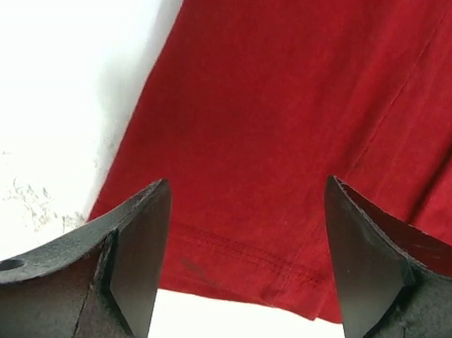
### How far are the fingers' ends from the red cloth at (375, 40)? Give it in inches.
3.6 inches

